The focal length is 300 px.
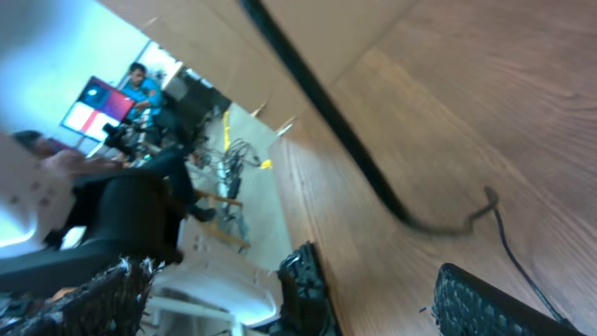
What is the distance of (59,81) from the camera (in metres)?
2.741

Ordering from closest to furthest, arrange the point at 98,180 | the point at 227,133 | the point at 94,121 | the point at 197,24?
the point at 98,180 → the point at 197,24 → the point at 94,121 → the point at 227,133

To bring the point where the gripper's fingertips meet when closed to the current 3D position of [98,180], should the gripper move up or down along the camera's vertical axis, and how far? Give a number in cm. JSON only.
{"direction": "up", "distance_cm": 2.2}

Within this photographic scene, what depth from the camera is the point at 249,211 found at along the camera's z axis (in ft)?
6.791

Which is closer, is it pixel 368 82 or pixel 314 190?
pixel 314 190

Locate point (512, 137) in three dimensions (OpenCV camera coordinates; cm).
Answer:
(32.7, -4.3, 45.3)

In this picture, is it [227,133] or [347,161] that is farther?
[227,133]

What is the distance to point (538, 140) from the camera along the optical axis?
0.427 meters

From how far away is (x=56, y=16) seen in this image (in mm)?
2477

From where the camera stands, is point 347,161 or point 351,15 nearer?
point 347,161

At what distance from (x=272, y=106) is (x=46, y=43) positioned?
9.286 ft

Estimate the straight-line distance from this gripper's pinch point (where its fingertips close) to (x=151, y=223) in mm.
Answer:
206

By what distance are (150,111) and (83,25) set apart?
0.906 metres

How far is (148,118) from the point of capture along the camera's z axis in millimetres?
2570

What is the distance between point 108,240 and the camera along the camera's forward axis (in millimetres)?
229

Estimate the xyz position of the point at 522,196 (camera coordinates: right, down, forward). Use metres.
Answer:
(0.309, 0.041, 0.409)

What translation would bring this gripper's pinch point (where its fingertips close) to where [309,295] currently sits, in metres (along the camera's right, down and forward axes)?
(0.024, 0.193, 0.440)

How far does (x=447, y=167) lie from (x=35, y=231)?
1.727 ft

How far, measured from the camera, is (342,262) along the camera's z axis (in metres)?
0.555

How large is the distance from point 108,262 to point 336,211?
45.2 cm

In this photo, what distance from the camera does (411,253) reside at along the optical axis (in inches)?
18.74

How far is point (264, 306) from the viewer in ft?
1.312

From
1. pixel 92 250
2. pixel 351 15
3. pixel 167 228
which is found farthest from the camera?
pixel 351 15

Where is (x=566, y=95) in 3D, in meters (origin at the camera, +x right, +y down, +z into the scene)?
(0.387, -0.101, 0.429)

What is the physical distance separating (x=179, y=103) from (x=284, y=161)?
2.614 meters

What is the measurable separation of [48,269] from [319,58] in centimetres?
70.3

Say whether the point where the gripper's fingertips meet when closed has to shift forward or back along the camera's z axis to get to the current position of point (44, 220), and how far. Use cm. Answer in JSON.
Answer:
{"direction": "forward", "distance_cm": 13.2}
